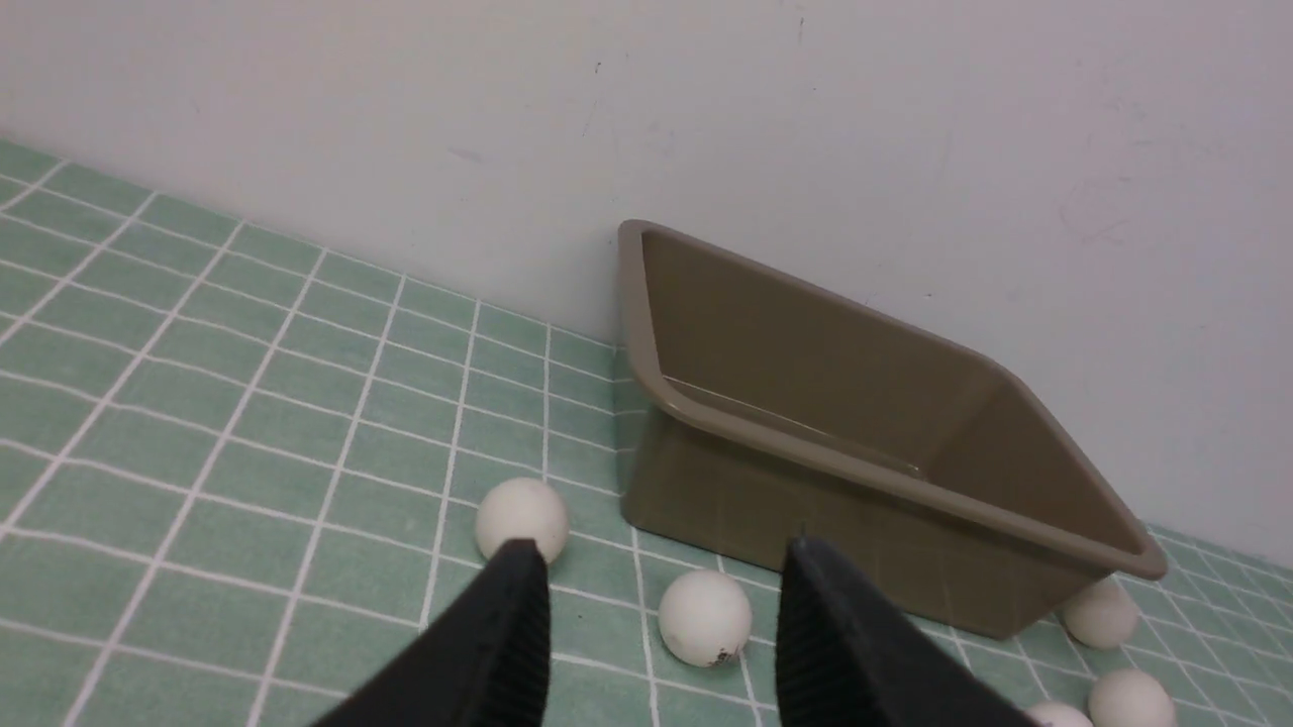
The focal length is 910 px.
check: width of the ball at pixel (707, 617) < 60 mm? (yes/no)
yes
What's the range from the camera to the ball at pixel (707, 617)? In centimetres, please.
38.3 cm
